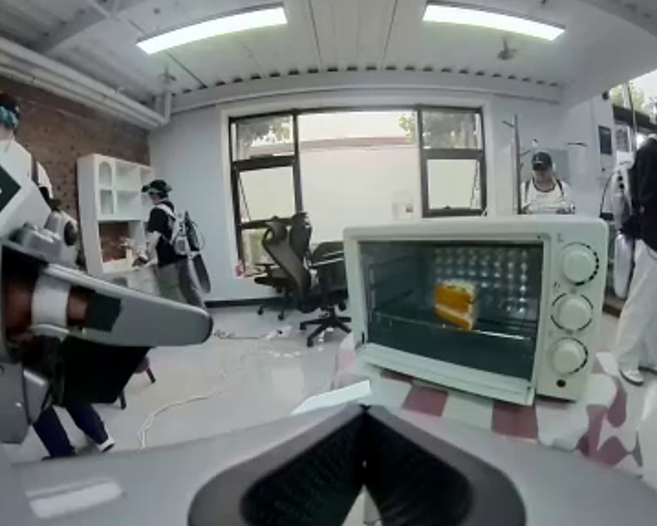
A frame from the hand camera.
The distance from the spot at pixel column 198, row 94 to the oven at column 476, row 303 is 13.4 ft.
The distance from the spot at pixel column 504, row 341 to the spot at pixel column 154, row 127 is 14.2 ft.
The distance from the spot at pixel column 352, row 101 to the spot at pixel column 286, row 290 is 8.4 ft.
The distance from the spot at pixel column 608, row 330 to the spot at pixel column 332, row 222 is 11.0 ft.
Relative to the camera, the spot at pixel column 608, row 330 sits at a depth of 5.6 ft.
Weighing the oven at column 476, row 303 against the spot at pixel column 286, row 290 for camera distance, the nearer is the oven at column 476, row 303.
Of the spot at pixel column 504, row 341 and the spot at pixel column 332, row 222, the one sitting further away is the spot at pixel column 332, row 222.
